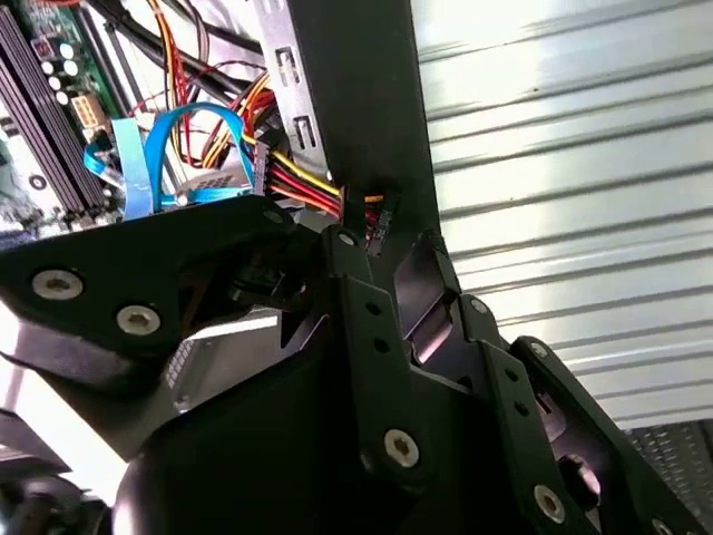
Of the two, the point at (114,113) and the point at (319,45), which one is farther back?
point at (114,113)

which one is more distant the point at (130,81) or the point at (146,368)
point at (130,81)

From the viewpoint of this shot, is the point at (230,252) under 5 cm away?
no

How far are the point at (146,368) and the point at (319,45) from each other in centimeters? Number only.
11.4

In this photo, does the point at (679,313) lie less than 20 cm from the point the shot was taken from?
no

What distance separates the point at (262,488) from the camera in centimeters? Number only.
5.8

